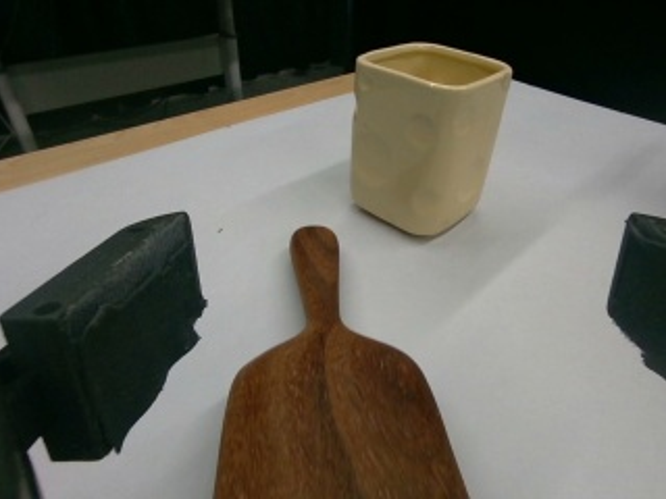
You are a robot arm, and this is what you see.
Find out if the wooden cutting board located at x=336, y=416 is farther than 12 centimetres from the camera
Return a boolean.
=> True
Do you think the cup located at x=429, y=136 or the spot at x=369, y=456 is closer to the camera?
=> The spot at x=369, y=456.
The spot at x=269, y=28 is how far from the camera? Use cm. No need to be exact. Write numbers in words.
=> Two hundred eleven centimetres.
Report the point-to-point distance between the wooden cutting board located at x=336, y=416 and the cup located at x=429, y=136. Use cm. No need to be exact. Write numbers in words.
=> Seventeen centimetres.
Between the spot at x=202, y=387 and the spot at x=448, y=111, which is at greater depth?
=> The spot at x=448, y=111.
depth of the spot at x=136, y=435 relative to the spot at x=438, y=454, how much more
Use cm. No need to be exact. Write numbers in words.
=> Five centimetres.
